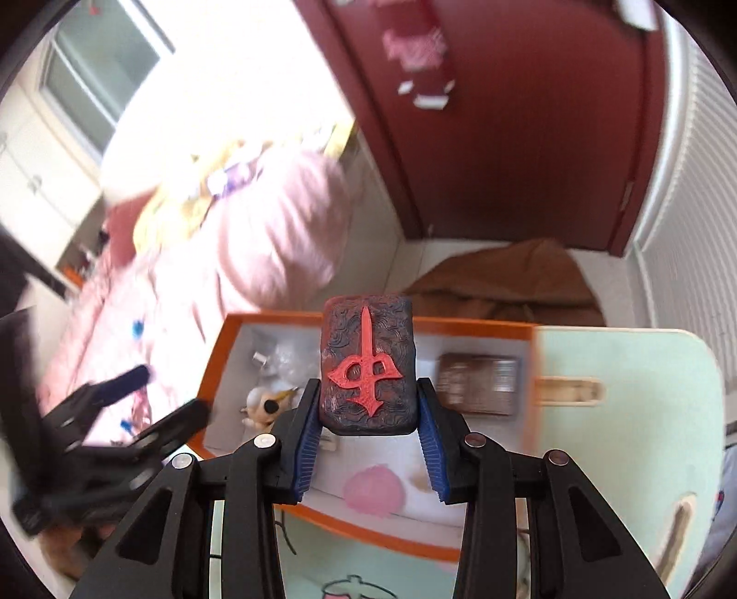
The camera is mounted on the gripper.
> distance the spot at (242, 261) and the spot at (475, 176)
In meters, please.
0.620
> For this image, is the spot at (242, 261) less than 0.38 meters away from the camera? (Y/N)
N.
> distance the spot at (213, 92) and the spot at (475, 239)
In meters, please.
0.980
> From where this photo was taken, how far away is the spot at (269, 349) in meters?
0.261
> Depth to the spot at (392, 240), please. In meters, please.
0.958
> How far back from the lens is the spot at (475, 176) in meters?
0.668
> How far is the spot at (449, 125) located from the spot at (269, 349) in meters?
0.640
> The spot at (475, 239) is how far from the camera in meters?
0.896
